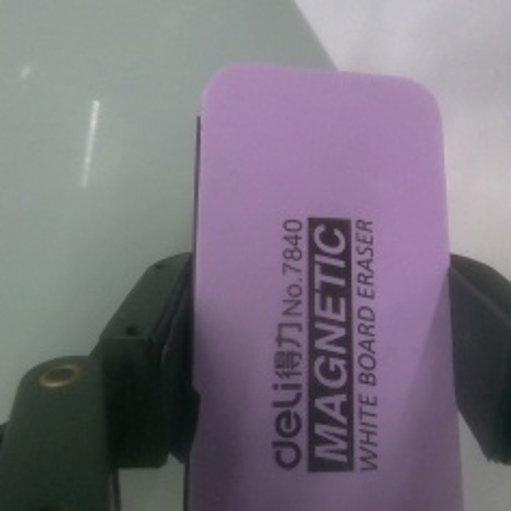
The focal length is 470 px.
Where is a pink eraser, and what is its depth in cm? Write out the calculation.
Location: (328, 440)
Edges: (195, 292), (447, 292)
Apparent size = 447 - 195 = 252 px
Physical size: about 4.4 cm
Depth = focal length * physical size / apparent size = 470 * 4.4 / 252 = 8.2 cm
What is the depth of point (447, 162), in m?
0.28
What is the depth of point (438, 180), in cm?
8.6
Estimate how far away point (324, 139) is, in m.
0.08
